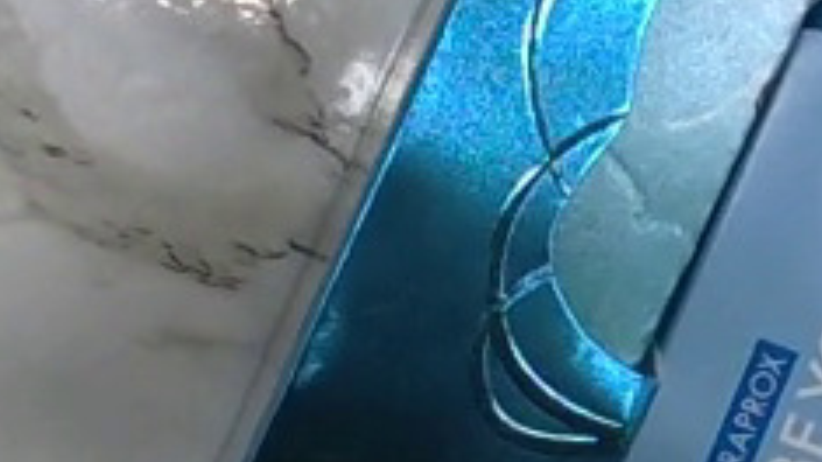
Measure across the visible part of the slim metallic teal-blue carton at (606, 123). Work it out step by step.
True span ~ 3.8 cm
Opposite edges: (416, 35), (726, 180)
Apparent span = sqrt((726 - 416)**2 + (180 - 35)**2) = 342 px
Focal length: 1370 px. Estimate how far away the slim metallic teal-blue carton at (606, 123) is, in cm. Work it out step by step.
Distance = focal length * true span / apparent span = 1370 * 3.8 / 342 = 15.2 cm
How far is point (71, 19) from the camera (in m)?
0.182
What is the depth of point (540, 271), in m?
0.150
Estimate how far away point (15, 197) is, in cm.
18.4
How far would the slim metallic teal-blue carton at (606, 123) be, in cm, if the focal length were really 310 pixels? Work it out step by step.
Distance = focal length * true span / apparent span = 310 * 3.8 / 342 = 3.4 cm
